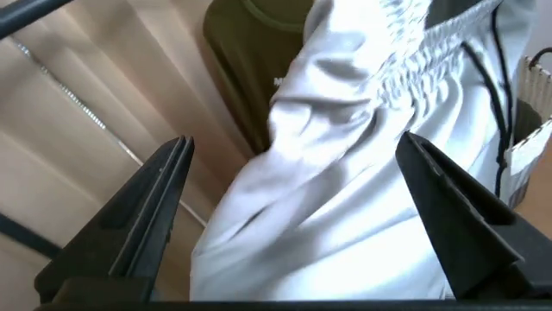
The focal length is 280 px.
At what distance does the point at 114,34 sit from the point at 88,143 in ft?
0.746

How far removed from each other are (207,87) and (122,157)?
250mm

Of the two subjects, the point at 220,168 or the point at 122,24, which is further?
the point at 220,168

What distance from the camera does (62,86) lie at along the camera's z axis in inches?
20.73

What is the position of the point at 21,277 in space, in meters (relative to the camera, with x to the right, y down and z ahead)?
(-0.510, 0.247, 0.577)

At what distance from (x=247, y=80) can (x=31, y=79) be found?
44.6cm

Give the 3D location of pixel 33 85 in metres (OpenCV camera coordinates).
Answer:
(-0.427, -0.129, 0.504)

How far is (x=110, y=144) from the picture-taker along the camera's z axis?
60.8 cm

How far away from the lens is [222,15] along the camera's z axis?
65.6cm

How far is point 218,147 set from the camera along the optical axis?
2.472ft

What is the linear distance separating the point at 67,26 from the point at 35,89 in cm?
12.8

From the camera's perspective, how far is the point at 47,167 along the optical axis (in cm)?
55.2

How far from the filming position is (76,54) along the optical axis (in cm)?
51.6

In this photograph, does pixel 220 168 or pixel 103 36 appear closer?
pixel 103 36

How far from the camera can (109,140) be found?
0.604 meters

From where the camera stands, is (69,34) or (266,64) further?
(266,64)

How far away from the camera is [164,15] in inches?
22.72

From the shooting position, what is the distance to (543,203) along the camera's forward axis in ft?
3.311

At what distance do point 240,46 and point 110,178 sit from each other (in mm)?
437

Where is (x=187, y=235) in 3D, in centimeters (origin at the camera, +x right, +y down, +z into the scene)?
(-23.3, 21.7, 78.3)

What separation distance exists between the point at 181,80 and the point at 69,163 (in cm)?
28.9
